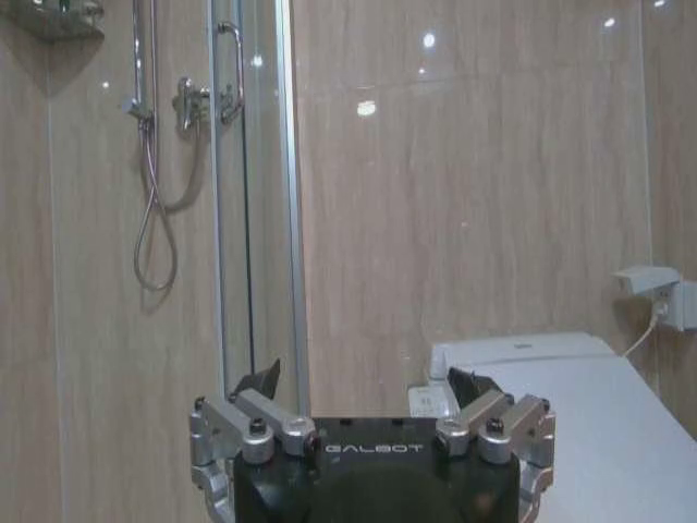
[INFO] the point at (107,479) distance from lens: 1.184 m
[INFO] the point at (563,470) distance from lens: 0.574 m
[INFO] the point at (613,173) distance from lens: 1.074 m
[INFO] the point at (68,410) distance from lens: 1.212 m
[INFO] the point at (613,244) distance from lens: 1.071 m
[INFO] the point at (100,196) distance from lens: 1.239 m
